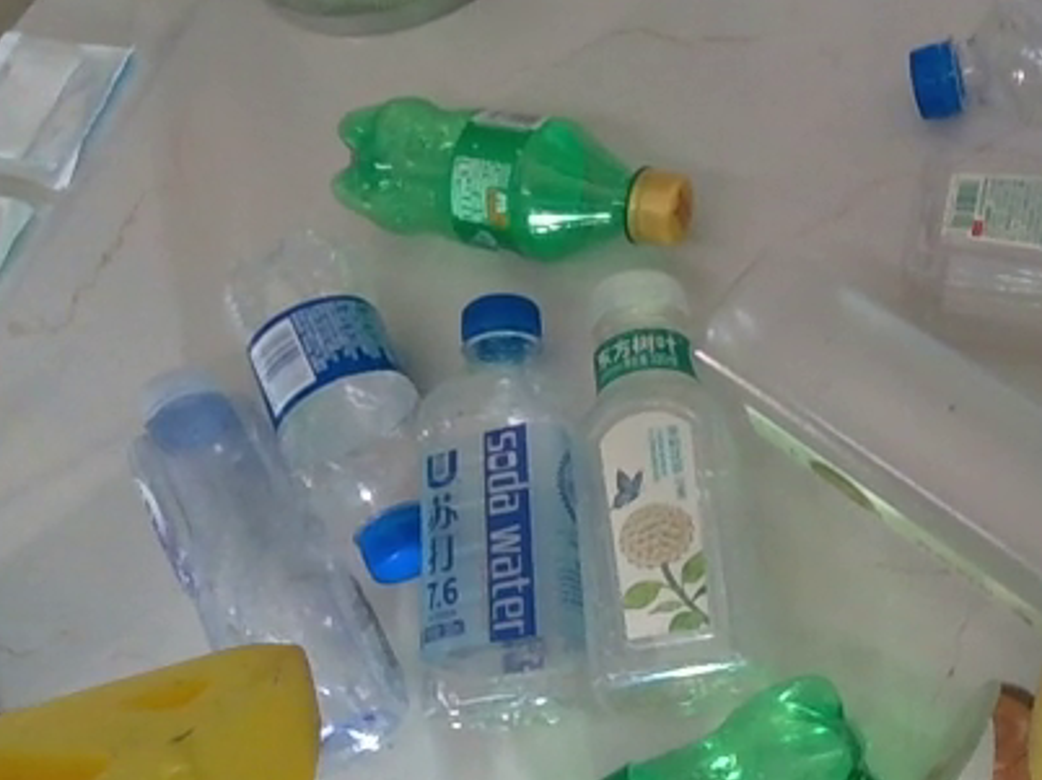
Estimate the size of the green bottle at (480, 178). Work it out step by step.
Physical span ≈ 15.1 cm
Edge pixels: (351, 161), (690, 207)
Span in the image = √((690 - 351)² + (207 - 161)²) = 342 px
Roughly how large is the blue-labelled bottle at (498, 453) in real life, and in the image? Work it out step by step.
Physical span ≈ 15.9 cm
Edge pixels: (497, 296), (502, 724)
Span in the image = √((502 - 497)² + (724 - 296)²) = 428 px
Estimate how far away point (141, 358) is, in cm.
49.5
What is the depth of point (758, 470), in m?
0.390
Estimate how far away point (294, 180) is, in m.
0.520
